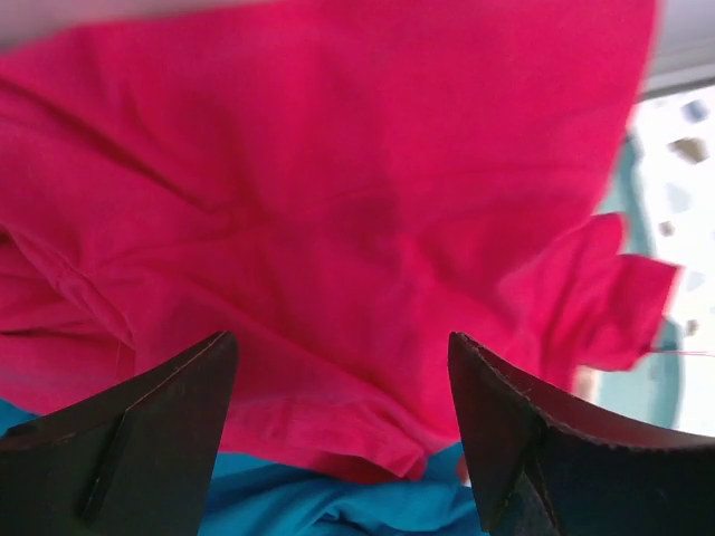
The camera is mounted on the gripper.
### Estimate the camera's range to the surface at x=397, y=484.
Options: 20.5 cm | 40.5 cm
20.5 cm

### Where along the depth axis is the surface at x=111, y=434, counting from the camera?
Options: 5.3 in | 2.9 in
2.9 in

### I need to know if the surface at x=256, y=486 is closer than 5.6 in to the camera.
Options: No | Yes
No

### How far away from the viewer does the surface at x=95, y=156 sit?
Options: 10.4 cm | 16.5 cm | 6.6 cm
16.5 cm

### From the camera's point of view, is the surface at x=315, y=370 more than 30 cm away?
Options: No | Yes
No

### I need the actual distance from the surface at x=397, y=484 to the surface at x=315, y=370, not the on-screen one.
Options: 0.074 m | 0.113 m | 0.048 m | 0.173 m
0.074 m

